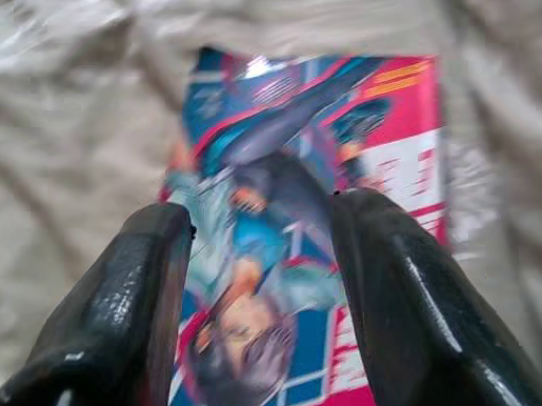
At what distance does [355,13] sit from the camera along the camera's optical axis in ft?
0.929

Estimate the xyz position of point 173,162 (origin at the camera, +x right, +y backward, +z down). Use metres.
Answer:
(-0.058, -0.244, -0.024)

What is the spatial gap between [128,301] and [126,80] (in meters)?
0.257

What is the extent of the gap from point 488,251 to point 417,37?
0.139 metres

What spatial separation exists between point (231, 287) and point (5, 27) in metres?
0.280

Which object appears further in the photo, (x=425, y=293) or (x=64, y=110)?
(x=64, y=110)

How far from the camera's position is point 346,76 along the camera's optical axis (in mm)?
253

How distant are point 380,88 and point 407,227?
0.188 metres

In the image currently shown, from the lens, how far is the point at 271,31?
11.17 inches

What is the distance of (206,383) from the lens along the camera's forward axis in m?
0.194

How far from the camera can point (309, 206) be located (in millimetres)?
222

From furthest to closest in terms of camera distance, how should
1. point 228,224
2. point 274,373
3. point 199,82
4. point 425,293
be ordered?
1. point 199,82
2. point 228,224
3. point 274,373
4. point 425,293

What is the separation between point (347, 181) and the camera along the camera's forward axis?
224 millimetres

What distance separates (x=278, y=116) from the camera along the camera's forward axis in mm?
247

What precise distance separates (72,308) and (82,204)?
0.206 metres

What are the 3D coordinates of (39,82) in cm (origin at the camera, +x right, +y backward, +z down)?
(-16.2, -28.2, -8.4)

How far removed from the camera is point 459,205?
0.213 m

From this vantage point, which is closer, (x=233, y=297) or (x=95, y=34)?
(x=233, y=297)

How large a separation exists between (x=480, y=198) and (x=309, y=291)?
3.73 inches

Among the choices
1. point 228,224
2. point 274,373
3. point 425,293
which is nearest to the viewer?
point 425,293

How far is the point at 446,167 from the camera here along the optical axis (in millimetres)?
221

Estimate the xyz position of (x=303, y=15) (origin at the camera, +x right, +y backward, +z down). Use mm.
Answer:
(22, -289, -130)

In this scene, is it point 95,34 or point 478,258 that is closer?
point 478,258
